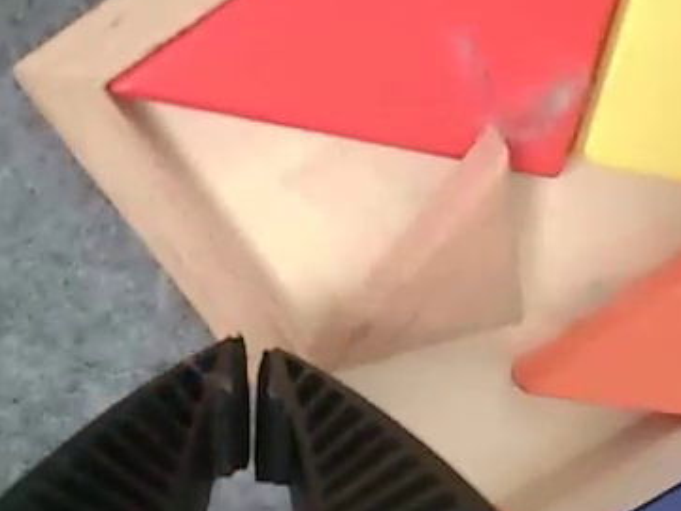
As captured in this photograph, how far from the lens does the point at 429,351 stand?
0.150 metres

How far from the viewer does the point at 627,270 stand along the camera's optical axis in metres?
0.148

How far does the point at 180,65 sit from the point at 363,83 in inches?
1.06

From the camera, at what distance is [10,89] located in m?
0.129

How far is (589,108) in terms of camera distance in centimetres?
13.2

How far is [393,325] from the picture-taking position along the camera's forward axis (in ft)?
0.473

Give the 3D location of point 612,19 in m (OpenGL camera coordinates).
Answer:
(0.040, 0.035, -0.129)

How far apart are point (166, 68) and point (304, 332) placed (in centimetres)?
5.0

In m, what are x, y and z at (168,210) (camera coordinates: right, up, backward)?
(-0.027, 0.007, -0.131)

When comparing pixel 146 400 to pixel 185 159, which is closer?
pixel 146 400

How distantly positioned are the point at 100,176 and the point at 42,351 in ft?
0.122

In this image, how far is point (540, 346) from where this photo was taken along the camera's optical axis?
0.151m

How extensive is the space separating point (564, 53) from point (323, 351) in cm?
6.1

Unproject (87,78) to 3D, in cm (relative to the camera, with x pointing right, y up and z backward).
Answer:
(-3.6, 2.6, -12.1)

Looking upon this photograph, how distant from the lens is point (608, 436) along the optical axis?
159 millimetres

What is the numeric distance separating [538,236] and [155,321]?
0.216 ft

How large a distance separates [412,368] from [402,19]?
6.1 cm

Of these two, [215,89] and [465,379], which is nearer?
[215,89]

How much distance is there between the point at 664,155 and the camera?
0.135 meters

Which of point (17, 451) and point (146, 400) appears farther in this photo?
point (17, 451)

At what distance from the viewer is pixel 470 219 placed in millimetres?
137
